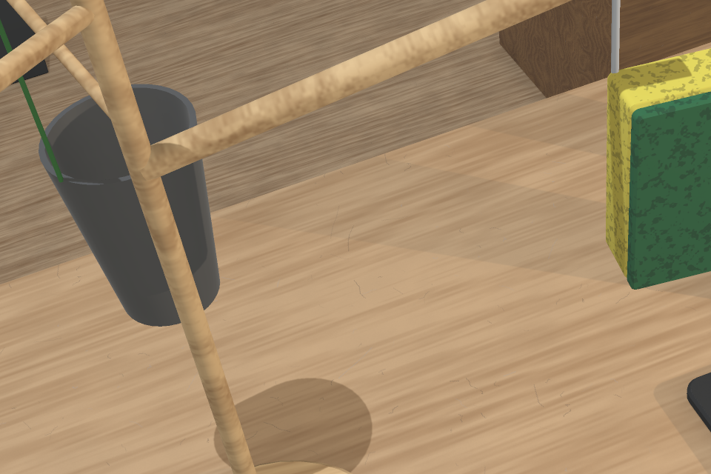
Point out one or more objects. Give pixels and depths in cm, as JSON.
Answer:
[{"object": "cup", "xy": [119, 207], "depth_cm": 54.8}]

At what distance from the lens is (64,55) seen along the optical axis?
440 mm

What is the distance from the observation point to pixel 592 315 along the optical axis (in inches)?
29.35

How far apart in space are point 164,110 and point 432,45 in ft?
0.68

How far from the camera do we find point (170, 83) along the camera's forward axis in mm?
2286

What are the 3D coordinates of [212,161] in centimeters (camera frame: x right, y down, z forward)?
(-24.9, -13.2, 209.5)

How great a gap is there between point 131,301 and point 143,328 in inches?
7.40

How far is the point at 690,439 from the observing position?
0.67 meters

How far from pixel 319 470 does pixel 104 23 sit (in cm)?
34.6

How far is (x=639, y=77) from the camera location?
1.475 ft

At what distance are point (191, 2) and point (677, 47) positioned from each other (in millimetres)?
1094

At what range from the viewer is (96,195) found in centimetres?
54.3

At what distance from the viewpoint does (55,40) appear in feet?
1.23

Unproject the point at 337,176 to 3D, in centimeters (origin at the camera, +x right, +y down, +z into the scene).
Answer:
(-1.3, -4.4, 87.5)

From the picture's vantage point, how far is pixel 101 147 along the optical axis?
602 mm

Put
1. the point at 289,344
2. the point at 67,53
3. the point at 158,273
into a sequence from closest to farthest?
the point at 67,53 → the point at 158,273 → the point at 289,344

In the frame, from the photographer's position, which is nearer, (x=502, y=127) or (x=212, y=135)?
(x=212, y=135)
